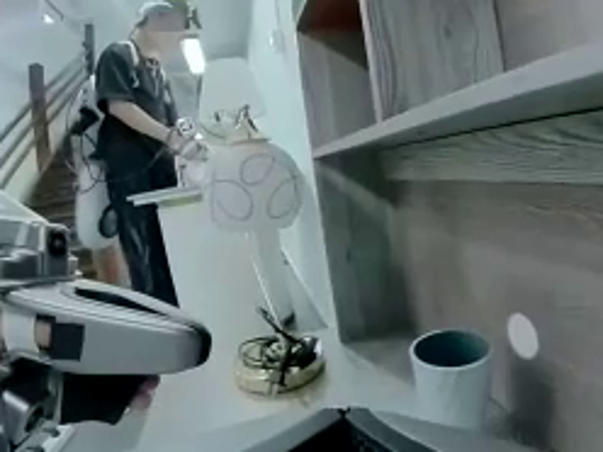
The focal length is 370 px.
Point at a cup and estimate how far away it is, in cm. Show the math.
Location: (438, 394)
Endpoints: (414, 379), (489, 379)
Apparent span = 489 - 414 = 75 px
Physical span ≈ 7.1 cm
Distance = focal length × physical span / apparent span = 370 × 7.1 / 75 = 35.0 cm
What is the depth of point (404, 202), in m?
0.58
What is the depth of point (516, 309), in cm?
36.5
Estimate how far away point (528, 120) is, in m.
0.27
